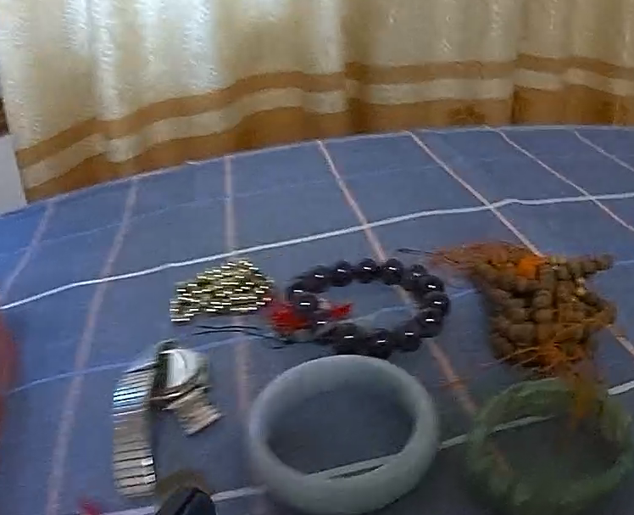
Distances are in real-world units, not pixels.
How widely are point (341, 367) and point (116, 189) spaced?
1.134 feet

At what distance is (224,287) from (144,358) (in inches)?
2.81

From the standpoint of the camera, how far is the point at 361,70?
81.8 cm

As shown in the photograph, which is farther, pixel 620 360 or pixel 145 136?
pixel 145 136

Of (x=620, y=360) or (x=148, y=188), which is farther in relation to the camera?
(x=148, y=188)

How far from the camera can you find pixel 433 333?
0.24 m

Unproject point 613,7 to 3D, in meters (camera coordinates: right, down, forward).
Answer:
(0.552, -0.536, 0.843)

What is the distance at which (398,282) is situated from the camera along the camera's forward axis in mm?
282

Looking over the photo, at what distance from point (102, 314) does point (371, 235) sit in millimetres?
174

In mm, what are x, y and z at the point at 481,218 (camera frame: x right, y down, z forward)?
(110, -28, 339)

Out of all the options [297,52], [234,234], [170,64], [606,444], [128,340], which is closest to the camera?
[606,444]

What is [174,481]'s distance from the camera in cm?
18.2

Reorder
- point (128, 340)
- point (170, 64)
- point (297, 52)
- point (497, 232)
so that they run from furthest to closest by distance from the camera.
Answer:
point (297, 52)
point (170, 64)
point (497, 232)
point (128, 340)

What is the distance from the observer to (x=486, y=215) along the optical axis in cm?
34.1

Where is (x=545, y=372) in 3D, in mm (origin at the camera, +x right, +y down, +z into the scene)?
(95, 47, 200)

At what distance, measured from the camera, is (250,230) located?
359mm

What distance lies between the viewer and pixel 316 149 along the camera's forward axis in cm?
48.7

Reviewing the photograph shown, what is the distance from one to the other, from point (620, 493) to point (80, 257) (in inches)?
14.40

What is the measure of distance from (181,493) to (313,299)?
153 millimetres

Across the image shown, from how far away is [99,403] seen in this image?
0.743ft

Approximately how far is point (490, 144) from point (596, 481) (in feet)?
1.27

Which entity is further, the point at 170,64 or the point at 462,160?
the point at 170,64

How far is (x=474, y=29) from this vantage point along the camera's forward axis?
0.78 m
